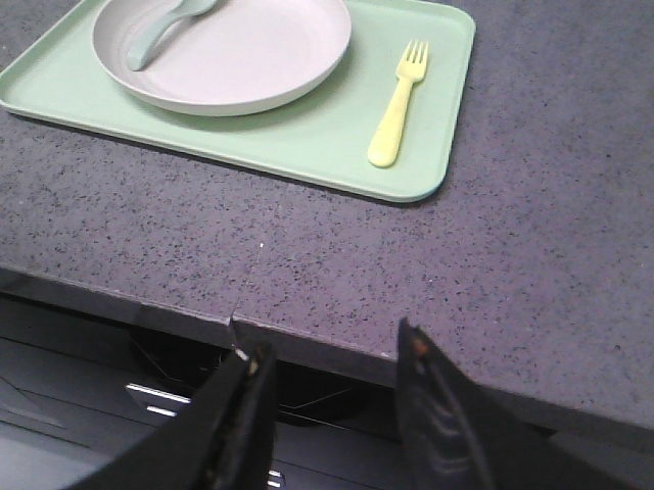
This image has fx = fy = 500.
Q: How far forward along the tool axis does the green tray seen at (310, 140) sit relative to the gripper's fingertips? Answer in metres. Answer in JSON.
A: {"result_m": 0.306}
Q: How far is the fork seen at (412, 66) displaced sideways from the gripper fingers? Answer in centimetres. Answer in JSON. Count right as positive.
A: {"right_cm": 7.4}
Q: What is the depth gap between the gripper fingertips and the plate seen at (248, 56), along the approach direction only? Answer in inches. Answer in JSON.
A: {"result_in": 15.4}
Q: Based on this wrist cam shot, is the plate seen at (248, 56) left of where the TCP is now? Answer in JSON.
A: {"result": true}
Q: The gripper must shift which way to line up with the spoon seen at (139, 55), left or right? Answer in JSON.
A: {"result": "left"}
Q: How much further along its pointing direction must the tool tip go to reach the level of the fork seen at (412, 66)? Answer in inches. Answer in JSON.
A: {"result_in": 15.1}
